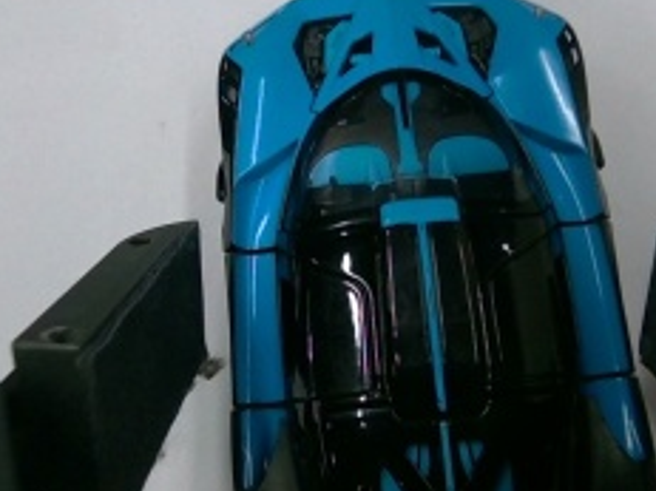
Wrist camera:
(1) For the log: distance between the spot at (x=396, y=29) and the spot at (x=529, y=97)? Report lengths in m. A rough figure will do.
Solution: 0.03
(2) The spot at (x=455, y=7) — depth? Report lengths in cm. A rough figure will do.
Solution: 12
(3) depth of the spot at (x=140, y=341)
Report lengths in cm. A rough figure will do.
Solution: 7
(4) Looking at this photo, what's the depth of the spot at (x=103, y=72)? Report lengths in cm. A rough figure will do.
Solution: 15
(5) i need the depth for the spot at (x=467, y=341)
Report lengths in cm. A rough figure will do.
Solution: 9
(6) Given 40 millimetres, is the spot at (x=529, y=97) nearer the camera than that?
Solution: no
